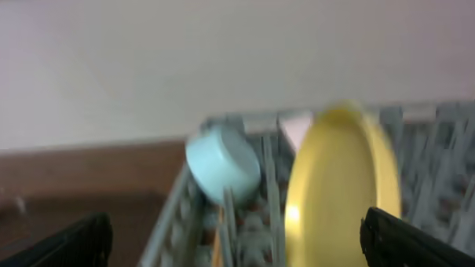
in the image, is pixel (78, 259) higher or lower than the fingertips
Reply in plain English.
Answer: In the image, pixel (78, 259) appears lower than the fingertips.
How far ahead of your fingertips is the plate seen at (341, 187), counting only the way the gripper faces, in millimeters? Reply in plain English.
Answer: In the gripper's forward direction, the gap from the tips to the plate seen at (341, 187) measures 121 millimeters.
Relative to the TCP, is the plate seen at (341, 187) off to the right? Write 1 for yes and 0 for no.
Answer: 1
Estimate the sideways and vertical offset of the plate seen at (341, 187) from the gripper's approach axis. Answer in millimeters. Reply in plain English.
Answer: The in-plane displacement from the gripper axis to the plate seen at (341, 187) amounts to 98 millimeters to the right and 65 millimeters down.
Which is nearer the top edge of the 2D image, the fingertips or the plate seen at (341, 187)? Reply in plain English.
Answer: The plate seen at (341, 187) is closer to the top edge than the fingertips.
